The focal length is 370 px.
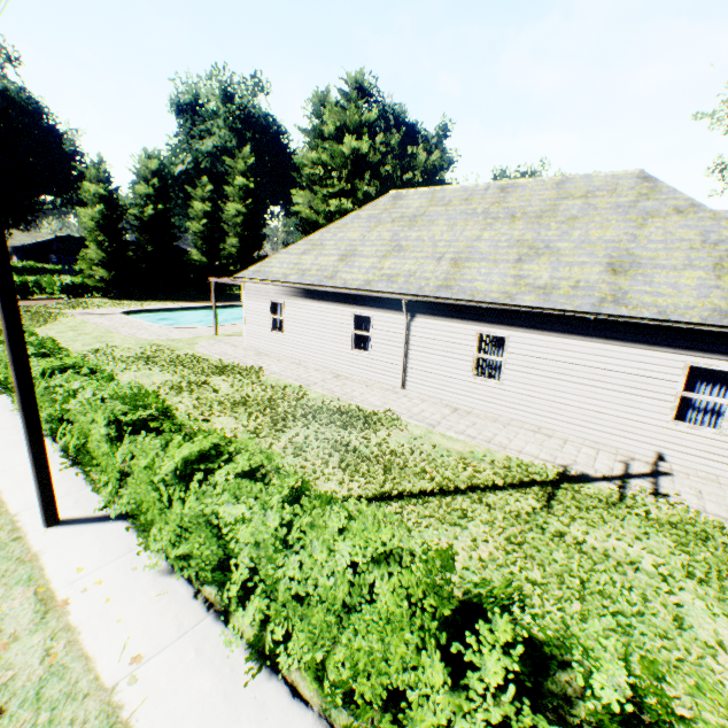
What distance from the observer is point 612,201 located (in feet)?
38.5

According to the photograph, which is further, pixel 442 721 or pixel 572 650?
pixel 572 650

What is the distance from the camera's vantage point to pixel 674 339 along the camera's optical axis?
8555 millimetres

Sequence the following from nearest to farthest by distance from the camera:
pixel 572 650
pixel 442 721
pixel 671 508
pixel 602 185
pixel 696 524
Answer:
pixel 442 721 → pixel 572 650 → pixel 696 524 → pixel 671 508 → pixel 602 185

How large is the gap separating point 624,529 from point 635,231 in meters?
8.46

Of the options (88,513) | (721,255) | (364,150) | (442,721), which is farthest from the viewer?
(364,150)

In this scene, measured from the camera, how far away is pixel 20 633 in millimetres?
4137

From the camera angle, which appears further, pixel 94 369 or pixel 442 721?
pixel 94 369

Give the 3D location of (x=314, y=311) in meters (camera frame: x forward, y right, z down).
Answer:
(15.60, -2.13, -2.22)

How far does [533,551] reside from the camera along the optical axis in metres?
5.90

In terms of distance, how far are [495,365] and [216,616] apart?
32.0ft

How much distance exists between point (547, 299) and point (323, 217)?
39.1m

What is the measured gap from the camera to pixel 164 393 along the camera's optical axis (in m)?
11.9

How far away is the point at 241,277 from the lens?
17855mm

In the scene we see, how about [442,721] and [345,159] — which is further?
[345,159]

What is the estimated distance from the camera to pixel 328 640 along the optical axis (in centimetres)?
328

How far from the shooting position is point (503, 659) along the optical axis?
2.57 m

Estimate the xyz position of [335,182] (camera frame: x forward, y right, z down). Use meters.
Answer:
(41.10, -3.17, -20.33)

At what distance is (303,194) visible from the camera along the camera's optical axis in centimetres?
4677

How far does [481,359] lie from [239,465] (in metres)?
9.02

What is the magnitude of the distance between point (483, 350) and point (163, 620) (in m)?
10.2

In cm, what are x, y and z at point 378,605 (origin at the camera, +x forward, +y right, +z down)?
(301, 12, 198)

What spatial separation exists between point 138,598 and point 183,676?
1.31 m
